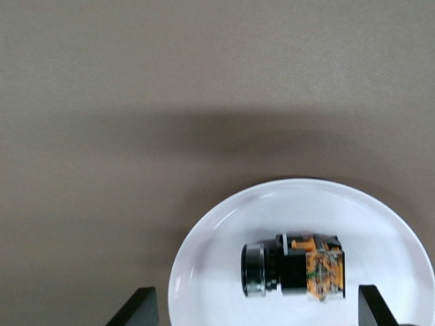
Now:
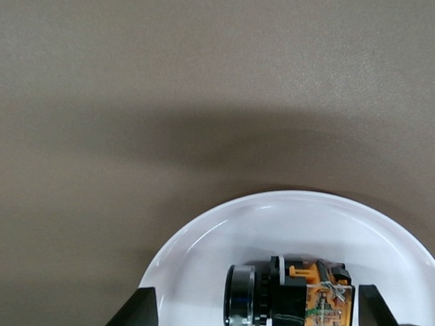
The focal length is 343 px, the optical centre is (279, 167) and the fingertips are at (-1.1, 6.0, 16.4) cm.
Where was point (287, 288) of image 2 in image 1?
[290, 257]
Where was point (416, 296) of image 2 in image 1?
[398, 257]
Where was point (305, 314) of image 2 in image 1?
[307, 277]
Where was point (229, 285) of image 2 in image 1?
[244, 260]
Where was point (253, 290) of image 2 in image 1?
[263, 262]
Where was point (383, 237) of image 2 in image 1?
[367, 211]
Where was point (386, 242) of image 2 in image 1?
[370, 215]
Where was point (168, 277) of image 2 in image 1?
[195, 259]
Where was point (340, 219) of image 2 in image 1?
[330, 200]
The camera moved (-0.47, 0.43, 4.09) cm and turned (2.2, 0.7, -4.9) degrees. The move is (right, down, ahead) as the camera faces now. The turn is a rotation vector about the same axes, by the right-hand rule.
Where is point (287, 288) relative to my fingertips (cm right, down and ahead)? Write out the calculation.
In image 1: (290, 257)
Lens distortion: small, but there's too little parallax to triangulate reliably
Depth ≈ 17.3 cm
Right of the camera = (x − centre x) × depth ÷ focal length = (287 − 279) × 17.3 ÷ 343 = 0.4 cm
Down from the camera = (y − centre y) × depth ÷ focal length = (288 − 167) × 17.3 ÷ 343 = 6.1 cm
Offset = (right, down, depth) − fingertips = (0.4, 6.1, 17.3) − (-1.1, 6.0, 16.4) = (1.5, 0.1, 0.9) cm
Is that point where the fingertips would close? maybe
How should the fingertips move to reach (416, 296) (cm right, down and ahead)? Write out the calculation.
In image 1: (398, 257)
Lens distortion: small
With the camera's turn undone = (398, 257) rotated by (-2.2, -0.7, 4.9) degrees = (386, 281)
Parallax in x = 386 − 416 = -30 px
Pixels from centre = 386 − 279 = 107 px
Depth = (focal length × move right − pixels from centre × move ahead) ÷ parallax = (343 × (-0.47) − 107 × 4.09) ÷ (-30) = (-161.21 − 437.63) ÷ (-30) = -598.84 ÷ (-30) = 20.0 cm
Right of the camera = (x − centre x) × depth ÷ focal length = (416 − 279) × 20.0 ÷ 343 = 8.0 cm
Down from the camera = (y − centre y) × depth ÷ focal length = (296 − 167) × 20.0 ÷ 343 = 7.5 cm
Offset = (right, down, depth) − fingertips = (8.0, 7.5, 20.0) − (-1.1, 6.0, 16.4) = (9.1, 1.5, 3.6) cm
Is that point where the fingertips would close? no
